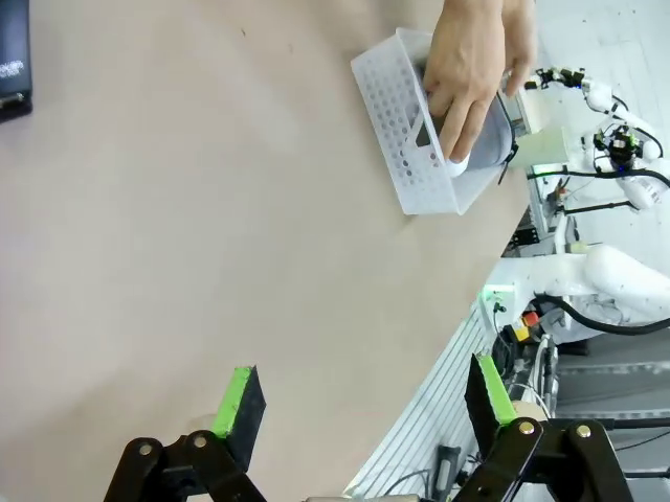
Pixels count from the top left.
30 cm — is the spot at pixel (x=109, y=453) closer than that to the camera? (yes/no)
Yes.
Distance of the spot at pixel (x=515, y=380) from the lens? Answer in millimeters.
1111 mm.
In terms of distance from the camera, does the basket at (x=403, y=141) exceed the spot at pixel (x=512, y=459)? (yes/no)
Yes.
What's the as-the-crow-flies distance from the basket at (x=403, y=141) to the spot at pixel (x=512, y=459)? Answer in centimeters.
37.6 cm.
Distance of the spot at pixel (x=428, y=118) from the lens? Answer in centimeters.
36.5 cm.
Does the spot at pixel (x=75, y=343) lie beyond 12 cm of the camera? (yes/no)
Yes.
